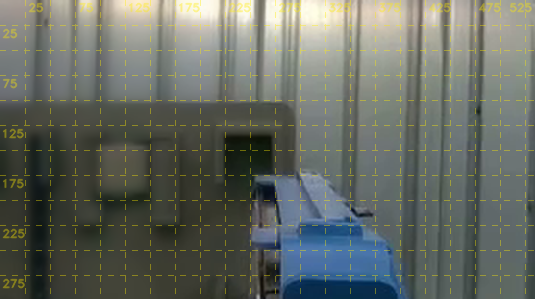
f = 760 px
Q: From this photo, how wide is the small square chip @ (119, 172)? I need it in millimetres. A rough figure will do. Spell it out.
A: Thirty-four millimetres
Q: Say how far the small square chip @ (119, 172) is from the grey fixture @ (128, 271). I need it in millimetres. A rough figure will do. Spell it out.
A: Sixty-four millimetres
